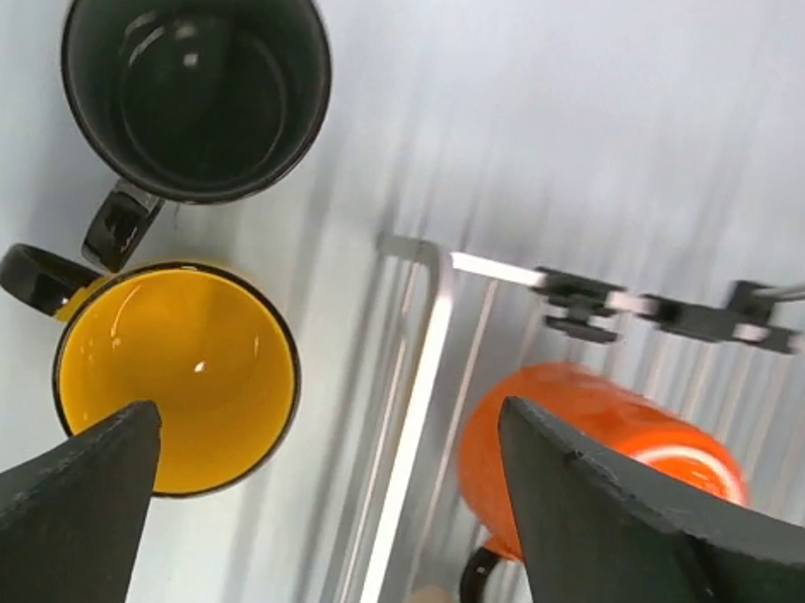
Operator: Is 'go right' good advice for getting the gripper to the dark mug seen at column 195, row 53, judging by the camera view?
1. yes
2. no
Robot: 2
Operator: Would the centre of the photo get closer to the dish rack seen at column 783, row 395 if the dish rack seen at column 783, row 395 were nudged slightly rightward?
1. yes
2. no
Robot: 2
